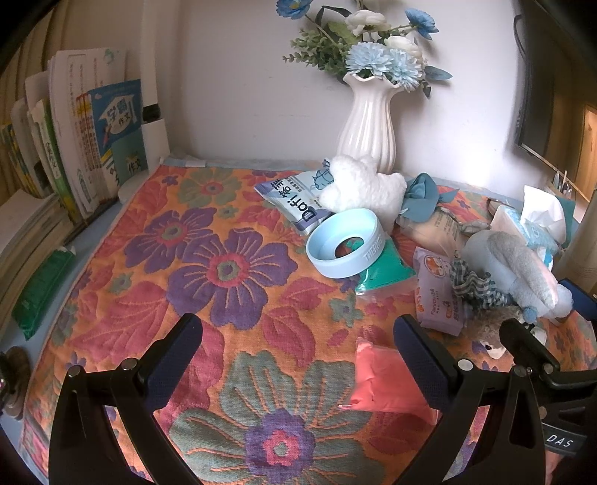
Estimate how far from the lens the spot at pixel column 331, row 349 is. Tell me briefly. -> 14.5 cm.
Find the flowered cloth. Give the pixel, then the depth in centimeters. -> column 224, row 269, 19.6 cm
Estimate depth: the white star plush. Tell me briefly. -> Looks like 20.9 cm.
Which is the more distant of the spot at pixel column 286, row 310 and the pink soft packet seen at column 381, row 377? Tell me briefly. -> It would be the spot at pixel column 286, row 310.
